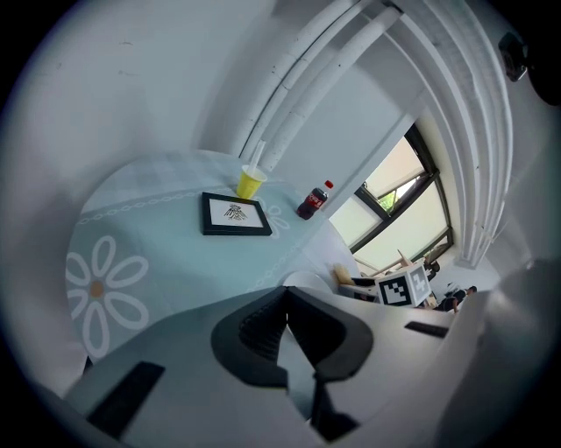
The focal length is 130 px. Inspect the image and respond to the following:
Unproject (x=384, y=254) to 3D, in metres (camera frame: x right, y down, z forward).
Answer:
(1.734, 0.523, 1.906)

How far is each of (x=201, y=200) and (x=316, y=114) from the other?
77.7 cm

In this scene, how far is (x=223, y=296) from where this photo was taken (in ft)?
0.568

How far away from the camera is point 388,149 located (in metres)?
0.698

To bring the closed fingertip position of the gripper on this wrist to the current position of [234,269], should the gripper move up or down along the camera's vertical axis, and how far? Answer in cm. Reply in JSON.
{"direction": "down", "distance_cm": 2.6}

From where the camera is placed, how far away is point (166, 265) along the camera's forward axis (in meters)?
0.151

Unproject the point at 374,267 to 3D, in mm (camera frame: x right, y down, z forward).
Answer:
(1729, 822, 2129)

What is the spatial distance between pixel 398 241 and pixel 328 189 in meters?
2.187

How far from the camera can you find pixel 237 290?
0.631 feet

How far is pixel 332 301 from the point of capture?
0.077 metres

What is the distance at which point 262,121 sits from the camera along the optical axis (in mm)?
506

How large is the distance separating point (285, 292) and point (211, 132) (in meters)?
0.906

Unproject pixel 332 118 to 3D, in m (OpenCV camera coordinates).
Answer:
(0.296, -0.619, 0.633)

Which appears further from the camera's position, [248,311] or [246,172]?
[246,172]

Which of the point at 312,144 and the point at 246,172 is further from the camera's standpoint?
the point at 312,144

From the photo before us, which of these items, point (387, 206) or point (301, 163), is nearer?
point (301, 163)

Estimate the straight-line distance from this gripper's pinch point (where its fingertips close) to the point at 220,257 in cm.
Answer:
15.3

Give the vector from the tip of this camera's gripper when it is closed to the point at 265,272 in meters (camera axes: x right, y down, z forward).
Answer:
(-0.041, 0.041, 0.134)

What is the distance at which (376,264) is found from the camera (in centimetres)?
209.7

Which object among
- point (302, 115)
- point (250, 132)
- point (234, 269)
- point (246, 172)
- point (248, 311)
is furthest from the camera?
point (250, 132)

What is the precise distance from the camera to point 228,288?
7.30 inches

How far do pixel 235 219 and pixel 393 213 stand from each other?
1821 millimetres

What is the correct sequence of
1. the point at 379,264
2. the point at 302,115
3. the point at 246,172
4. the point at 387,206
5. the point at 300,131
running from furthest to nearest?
the point at 379,264 > the point at 387,206 > the point at 300,131 > the point at 302,115 > the point at 246,172

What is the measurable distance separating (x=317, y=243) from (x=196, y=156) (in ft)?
1.648

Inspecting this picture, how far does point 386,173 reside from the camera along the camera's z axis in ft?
4.156

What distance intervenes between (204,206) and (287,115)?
54.6 centimetres

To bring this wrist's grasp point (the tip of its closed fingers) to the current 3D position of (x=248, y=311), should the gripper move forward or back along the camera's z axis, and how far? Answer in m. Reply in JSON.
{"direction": "back", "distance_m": 0.044}
